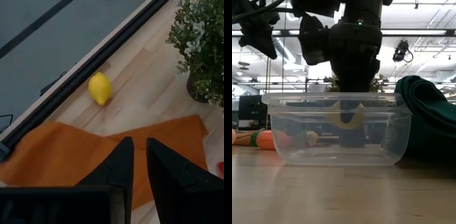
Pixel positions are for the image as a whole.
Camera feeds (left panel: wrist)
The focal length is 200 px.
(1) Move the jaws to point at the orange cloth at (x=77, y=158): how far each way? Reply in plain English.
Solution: The offset is 82 mm to the left and 121 mm down.
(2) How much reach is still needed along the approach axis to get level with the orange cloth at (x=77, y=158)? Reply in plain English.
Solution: Looks like 180 mm.
